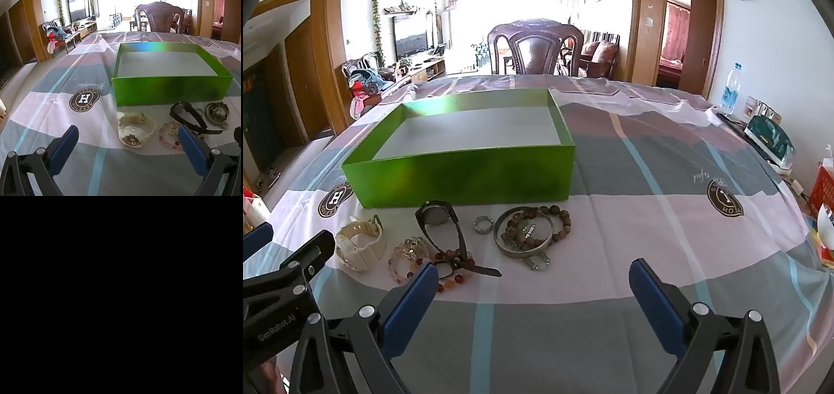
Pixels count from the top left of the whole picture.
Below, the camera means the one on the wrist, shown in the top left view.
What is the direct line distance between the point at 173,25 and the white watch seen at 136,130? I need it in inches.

109.1 in

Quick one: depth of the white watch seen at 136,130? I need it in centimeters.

17.2 cm

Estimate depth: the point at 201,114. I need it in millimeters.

215 mm

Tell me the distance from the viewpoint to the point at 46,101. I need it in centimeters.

30.2 cm

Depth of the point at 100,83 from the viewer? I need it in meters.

0.330 m

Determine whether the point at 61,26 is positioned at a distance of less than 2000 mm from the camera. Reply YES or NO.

NO

